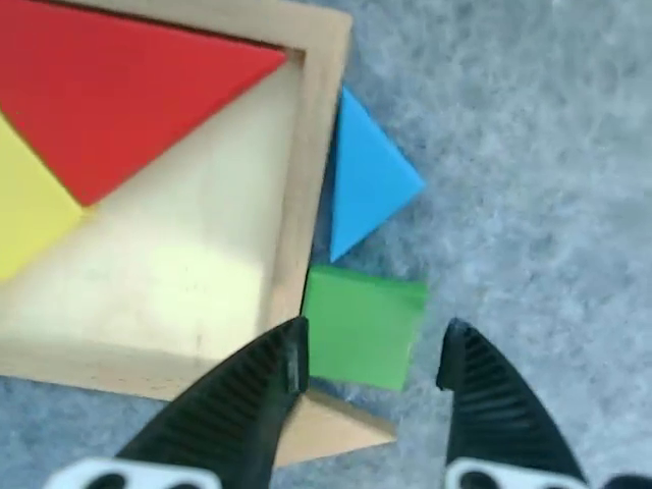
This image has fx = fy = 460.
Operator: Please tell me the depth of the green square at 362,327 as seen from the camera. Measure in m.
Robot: Approximately 0.145m.
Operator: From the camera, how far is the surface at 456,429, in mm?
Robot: About 87mm.
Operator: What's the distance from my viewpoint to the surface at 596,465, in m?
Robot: Looks like 0.164m.
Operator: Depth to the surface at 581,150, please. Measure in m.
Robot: It's about 0.129m away.
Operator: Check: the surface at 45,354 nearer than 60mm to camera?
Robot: No.
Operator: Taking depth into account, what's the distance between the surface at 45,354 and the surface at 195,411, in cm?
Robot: roughly 8.9cm
